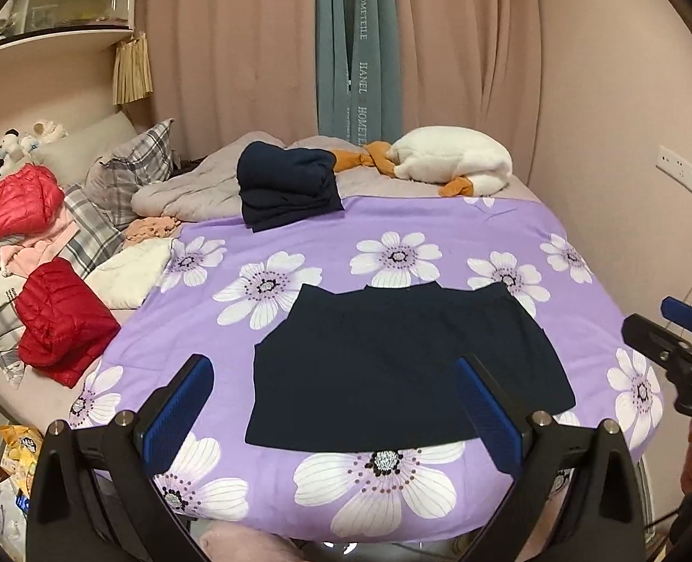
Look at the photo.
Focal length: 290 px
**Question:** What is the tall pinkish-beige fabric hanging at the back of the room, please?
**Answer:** Curtains

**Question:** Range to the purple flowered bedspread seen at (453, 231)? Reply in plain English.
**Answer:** 33.1 in, roughly.

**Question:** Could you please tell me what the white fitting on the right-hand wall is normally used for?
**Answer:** Plugging in electrical devices

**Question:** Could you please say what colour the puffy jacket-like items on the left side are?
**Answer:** The puffy items on the left are red.

